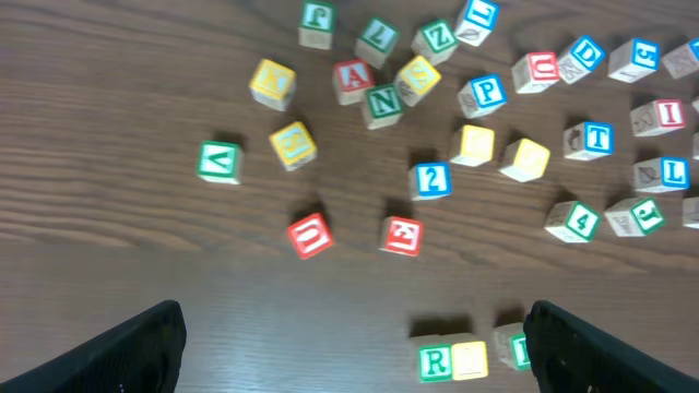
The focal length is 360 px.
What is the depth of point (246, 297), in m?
0.316
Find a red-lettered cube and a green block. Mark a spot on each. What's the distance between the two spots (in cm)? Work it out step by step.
Red-lettered cube: at (309, 233), depth ≈ 30.0 cm
Green block: at (435, 367), depth ≈ 29.9 cm
Difference in the image plane ≈ 15.6 cm
Depth difference = 30.0 - 29.9 = 0.1 cm
Distance = sqrt(difference in the image plane^2 + depth difference^2) = sqrt(15.6^2 + 0.1^2) = 15.6 cm
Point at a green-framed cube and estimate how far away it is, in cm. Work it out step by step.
Pixel: (220, 169)
Edge pixels: (218, 182), (223, 142)
Size in pixels = sqrt((223 - 218)^2 + (182 - 142)^2) = 40 px
Actual size ≈ 3.4 cm
Depth = focal length * actual size / size in pixels = 360 * 3.4 / 40 = 30.6 cm
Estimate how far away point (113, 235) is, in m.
0.309
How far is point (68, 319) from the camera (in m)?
0.296
